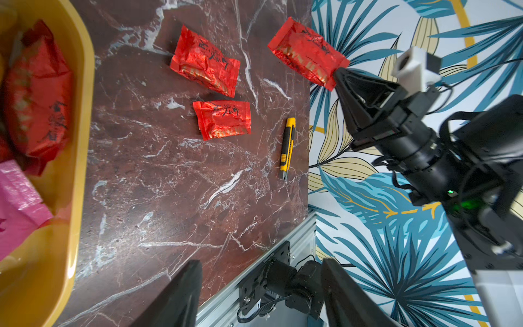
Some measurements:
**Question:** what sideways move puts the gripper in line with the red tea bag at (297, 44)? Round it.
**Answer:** right: 0.05 m

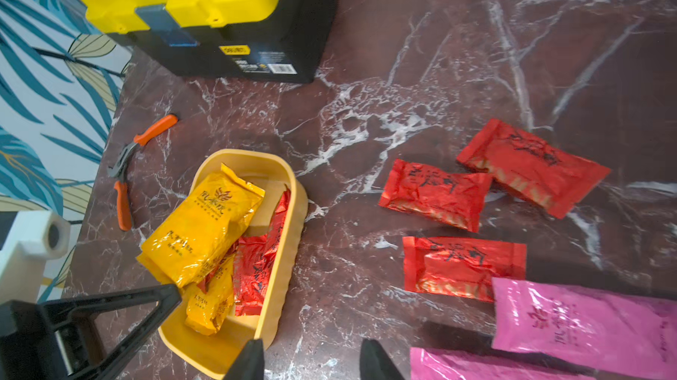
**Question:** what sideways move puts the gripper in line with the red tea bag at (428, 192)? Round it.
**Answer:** right: 0.12 m

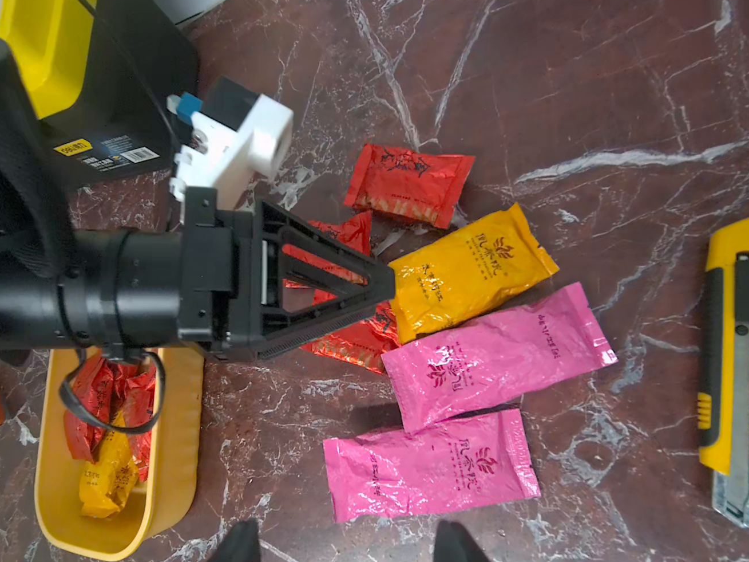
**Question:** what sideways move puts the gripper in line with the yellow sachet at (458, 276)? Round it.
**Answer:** right: 0.08 m

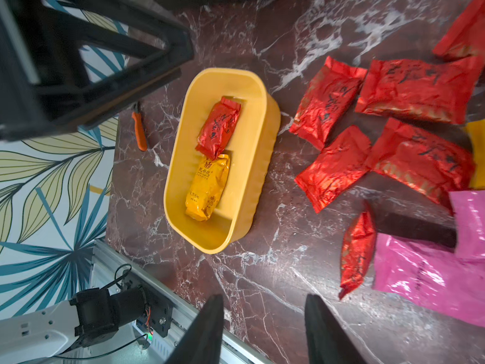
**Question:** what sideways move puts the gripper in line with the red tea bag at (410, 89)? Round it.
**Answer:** right: 0.14 m

